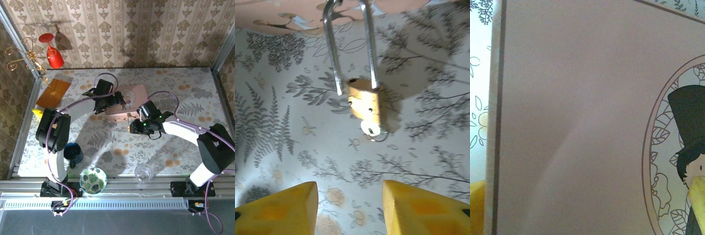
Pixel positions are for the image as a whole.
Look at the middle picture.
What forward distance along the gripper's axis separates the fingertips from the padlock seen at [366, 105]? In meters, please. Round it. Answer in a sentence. The forward offset of the padlock seen at [366, 105] from the gripper's fingertips along the gripper's pointing direction is 0.05 meters.
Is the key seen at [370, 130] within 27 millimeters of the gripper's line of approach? Yep
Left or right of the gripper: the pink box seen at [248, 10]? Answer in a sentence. Compared with the jaws, the pink box seen at [248, 10] is off to the left.
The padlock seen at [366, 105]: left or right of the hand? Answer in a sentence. To center on the padlock seen at [366, 105], the arm must translate right.
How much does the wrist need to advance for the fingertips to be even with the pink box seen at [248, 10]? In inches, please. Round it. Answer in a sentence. In the pointing direction, the distance still to close between the jaws and the pink box seen at [248, 10] is 3 inches.
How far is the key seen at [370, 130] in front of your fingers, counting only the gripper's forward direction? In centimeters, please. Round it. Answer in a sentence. In the pointing direction, the distance still to close between the jaws and the key seen at [370, 130] is 5 centimeters.
